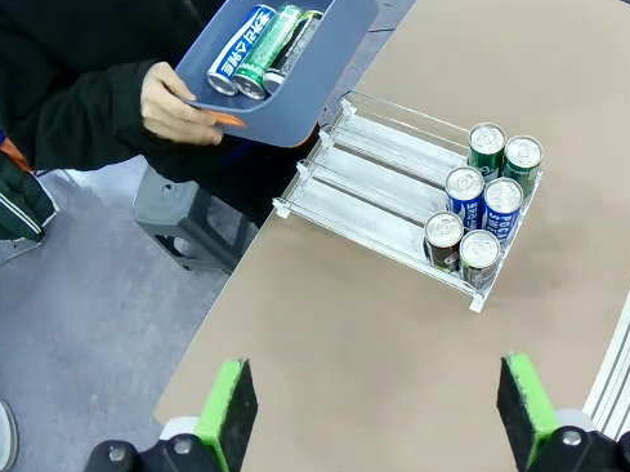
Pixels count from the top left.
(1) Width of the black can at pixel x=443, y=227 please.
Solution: 1.7 inches
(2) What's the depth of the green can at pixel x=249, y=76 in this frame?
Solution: 22.3 inches
